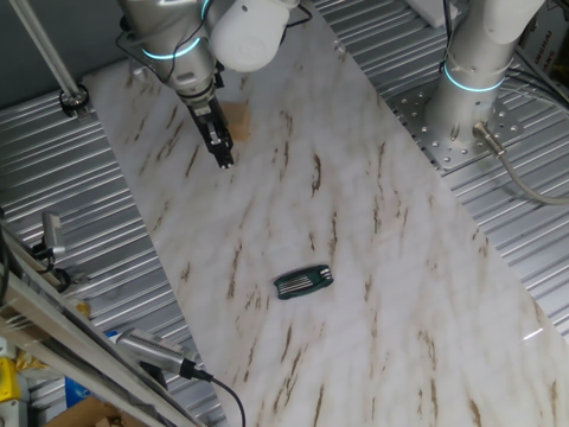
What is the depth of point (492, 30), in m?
0.95
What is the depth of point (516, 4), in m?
0.90
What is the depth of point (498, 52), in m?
1.00
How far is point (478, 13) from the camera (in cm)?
94.3
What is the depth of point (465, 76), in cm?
106.6
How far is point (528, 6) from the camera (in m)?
0.92
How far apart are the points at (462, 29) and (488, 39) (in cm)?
5.8
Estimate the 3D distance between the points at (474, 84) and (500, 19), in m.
0.17
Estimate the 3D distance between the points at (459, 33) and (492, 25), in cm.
9.0
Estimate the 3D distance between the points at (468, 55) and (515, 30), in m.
0.09
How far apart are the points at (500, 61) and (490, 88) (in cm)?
7.3
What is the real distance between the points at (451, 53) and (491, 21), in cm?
14.3
